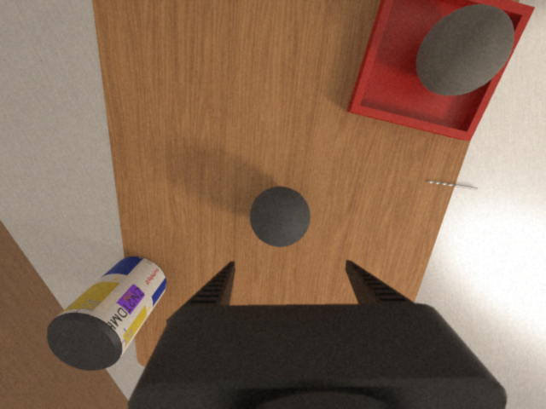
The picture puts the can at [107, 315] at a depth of 9.5 inches.
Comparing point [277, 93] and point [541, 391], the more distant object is point [541, 391].
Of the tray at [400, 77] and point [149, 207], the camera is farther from point [149, 207].
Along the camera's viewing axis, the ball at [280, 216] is 9.4 inches out.
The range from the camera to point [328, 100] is 10.3 inches.
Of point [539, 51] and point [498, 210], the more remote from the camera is point [498, 210].
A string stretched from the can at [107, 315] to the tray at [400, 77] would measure 14.8 inches.
